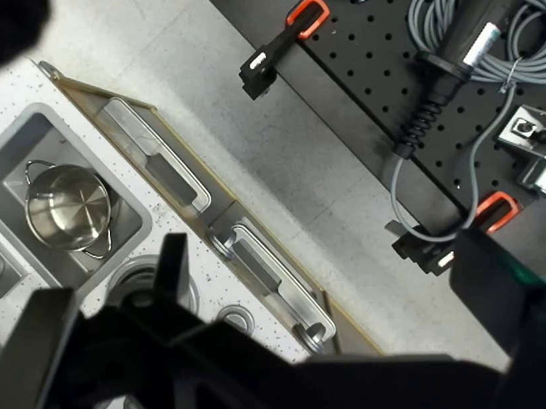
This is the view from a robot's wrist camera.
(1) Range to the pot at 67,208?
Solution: 72.2 cm.
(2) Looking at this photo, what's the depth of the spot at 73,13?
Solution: 125.8 cm.
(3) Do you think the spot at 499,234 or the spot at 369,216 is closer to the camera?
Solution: The spot at 499,234.
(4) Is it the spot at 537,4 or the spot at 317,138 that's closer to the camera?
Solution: The spot at 537,4.
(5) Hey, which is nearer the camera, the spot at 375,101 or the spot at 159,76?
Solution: The spot at 375,101.
